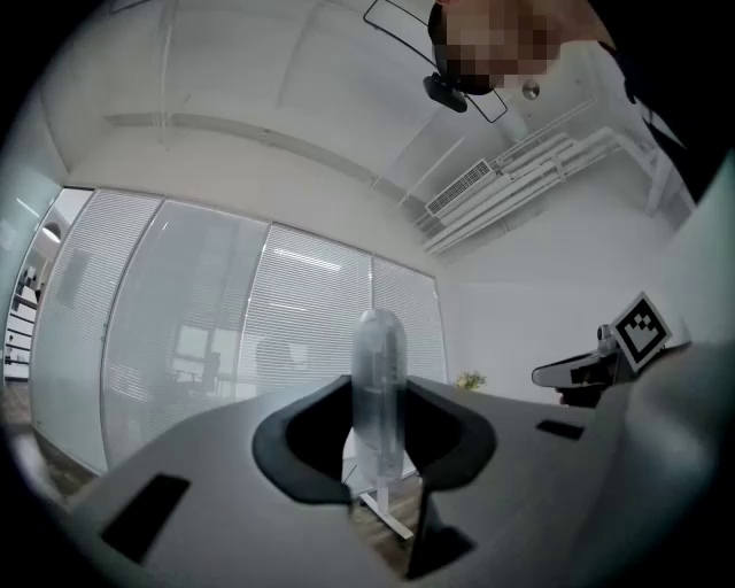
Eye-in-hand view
range to pixel (245, 356) = 3 feet
distance from camera to pixel (449, 361) = 6 feet
direct distance pixel (271, 262)–pixel (389, 176) = 5 feet
